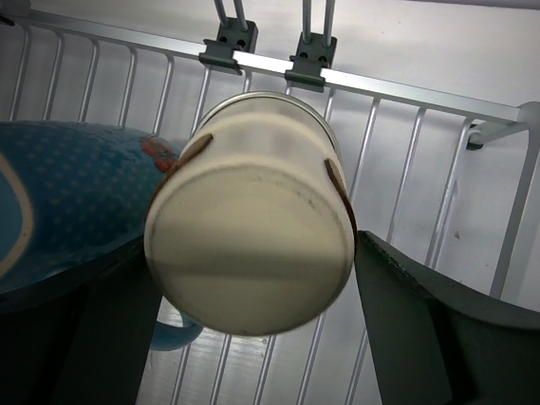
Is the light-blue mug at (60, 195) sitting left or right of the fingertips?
left
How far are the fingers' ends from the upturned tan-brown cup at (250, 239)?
4.5 centimeters
